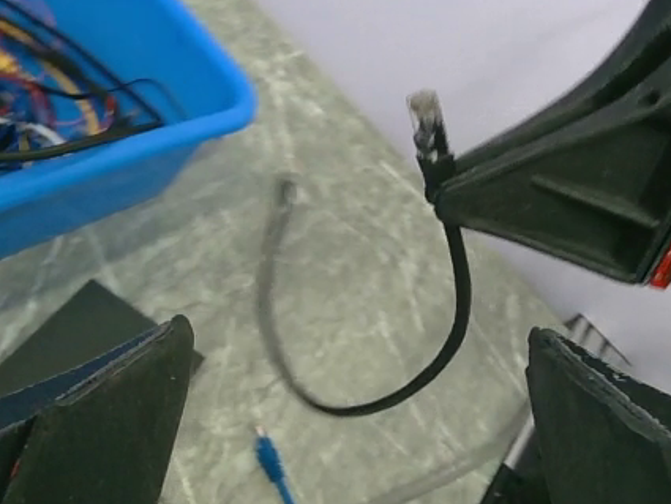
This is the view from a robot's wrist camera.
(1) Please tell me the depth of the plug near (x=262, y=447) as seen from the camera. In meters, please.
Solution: That's 0.460 m.
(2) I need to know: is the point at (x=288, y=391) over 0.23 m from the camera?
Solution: Yes.
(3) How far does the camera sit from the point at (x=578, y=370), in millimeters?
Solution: Looks like 110 mm.
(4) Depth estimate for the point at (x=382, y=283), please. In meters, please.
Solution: Close to 0.628 m.
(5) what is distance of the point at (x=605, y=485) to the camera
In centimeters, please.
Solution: 9.3 cm.
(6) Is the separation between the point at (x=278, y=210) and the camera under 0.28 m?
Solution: No.
